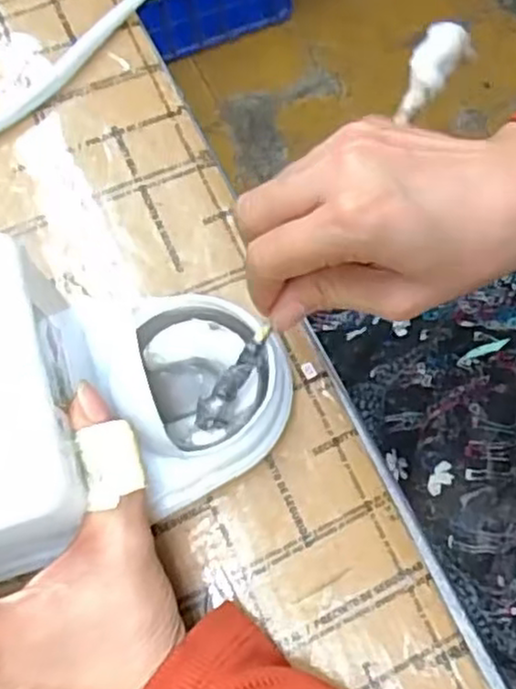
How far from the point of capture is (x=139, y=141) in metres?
0.37

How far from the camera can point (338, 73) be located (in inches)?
52.73

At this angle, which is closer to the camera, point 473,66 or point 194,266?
point 194,266

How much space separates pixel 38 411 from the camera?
22.7 cm

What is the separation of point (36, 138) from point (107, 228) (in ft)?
0.21

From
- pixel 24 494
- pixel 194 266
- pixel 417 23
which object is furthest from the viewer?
pixel 417 23

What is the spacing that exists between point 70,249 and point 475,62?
1.20 metres

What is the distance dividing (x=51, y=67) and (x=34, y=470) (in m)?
0.25

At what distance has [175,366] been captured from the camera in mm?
318

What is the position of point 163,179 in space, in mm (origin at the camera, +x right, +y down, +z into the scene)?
(-47, -83, 362)

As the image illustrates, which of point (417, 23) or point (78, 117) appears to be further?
point (417, 23)

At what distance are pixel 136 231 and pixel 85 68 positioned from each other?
0.10 metres

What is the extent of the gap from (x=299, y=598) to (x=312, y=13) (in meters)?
1.32

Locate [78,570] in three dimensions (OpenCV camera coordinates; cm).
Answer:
(-5.7, 7.3, 23.7)

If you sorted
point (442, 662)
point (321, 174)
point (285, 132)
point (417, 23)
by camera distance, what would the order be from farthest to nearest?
point (417, 23) → point (285, 132) → point (442, 662) → point (321, 174)

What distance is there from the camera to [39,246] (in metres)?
0.35

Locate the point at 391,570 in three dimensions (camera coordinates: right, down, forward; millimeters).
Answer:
(57, 96, 300)

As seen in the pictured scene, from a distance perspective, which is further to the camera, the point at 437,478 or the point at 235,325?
the point at 437,478

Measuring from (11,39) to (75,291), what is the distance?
0.15 meters

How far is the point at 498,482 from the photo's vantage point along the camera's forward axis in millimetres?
383

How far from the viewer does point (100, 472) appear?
0.23m

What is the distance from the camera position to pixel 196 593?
300mm

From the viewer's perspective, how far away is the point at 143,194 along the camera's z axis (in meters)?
0.36
